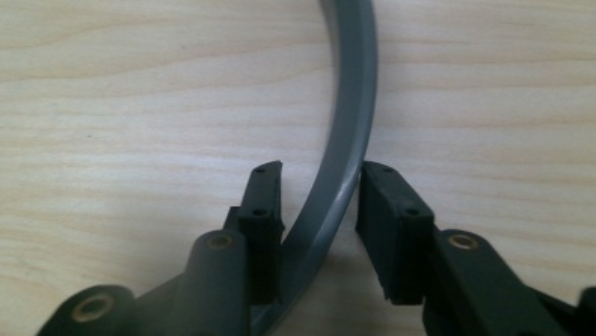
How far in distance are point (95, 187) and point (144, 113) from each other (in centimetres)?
3.3

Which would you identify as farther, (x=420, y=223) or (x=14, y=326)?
(x=14, y=326)

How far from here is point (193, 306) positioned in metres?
0.051

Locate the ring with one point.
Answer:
(355, 85)

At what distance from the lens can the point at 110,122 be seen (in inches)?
4.91

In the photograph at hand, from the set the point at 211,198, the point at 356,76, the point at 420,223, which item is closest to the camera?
the point at 420,223

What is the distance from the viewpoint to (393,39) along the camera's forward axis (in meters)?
0.127

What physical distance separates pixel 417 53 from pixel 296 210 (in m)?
0.075

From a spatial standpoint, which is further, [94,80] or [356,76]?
[94,80]

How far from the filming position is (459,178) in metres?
0.115

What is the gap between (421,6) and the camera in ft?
0.424

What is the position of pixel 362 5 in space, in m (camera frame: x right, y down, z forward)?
(0.020, -0.050, 0.100)

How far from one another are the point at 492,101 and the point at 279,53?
81 millimetres

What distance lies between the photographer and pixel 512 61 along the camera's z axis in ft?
0.403

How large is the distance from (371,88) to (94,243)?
10.9 cm

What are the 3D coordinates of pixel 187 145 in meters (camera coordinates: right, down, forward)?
(-0.041, -0.008, 0.121)

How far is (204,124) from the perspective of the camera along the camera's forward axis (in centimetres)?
12.3

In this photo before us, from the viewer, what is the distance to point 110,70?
13.0 cm
